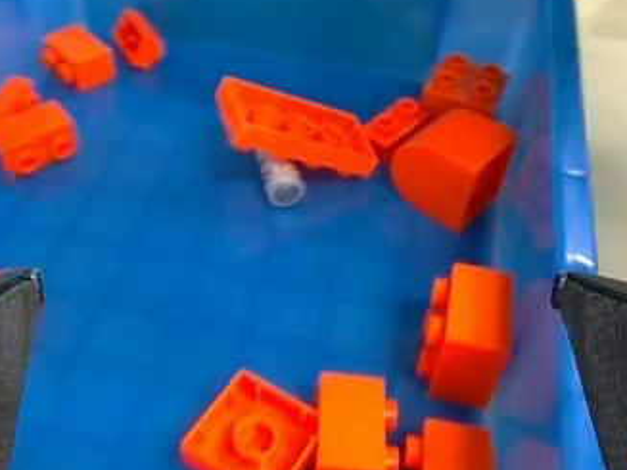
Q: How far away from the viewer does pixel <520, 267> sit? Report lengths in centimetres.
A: 23.3cm
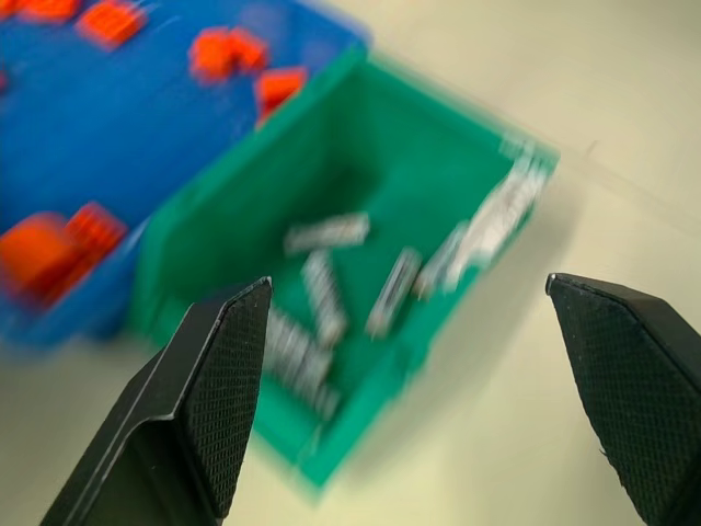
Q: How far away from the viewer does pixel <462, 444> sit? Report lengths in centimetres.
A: 20.0cm
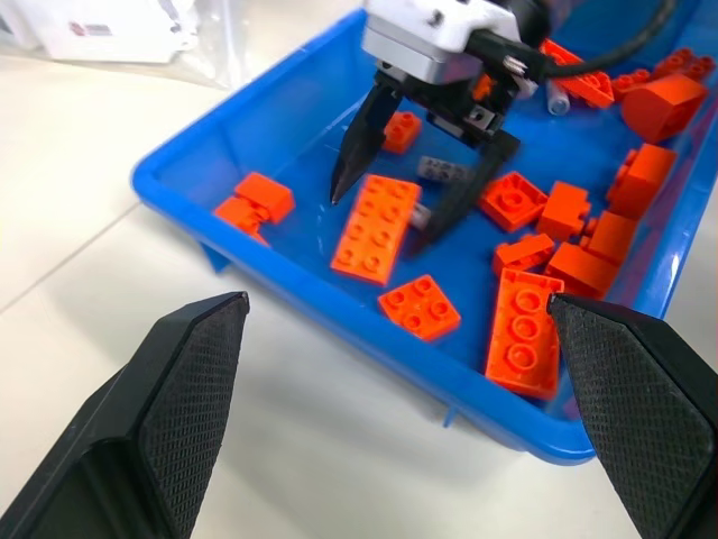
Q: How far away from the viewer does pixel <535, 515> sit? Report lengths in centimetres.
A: 17.2cm
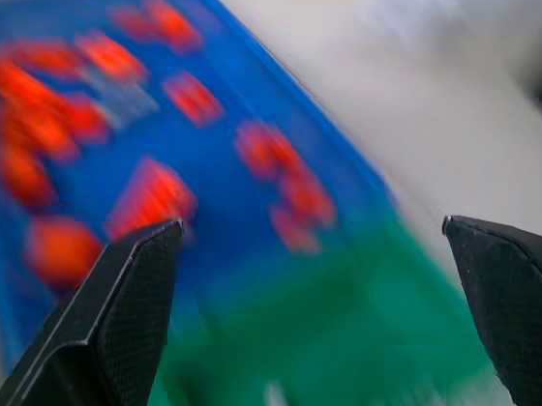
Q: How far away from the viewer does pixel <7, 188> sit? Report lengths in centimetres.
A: 23.8cm
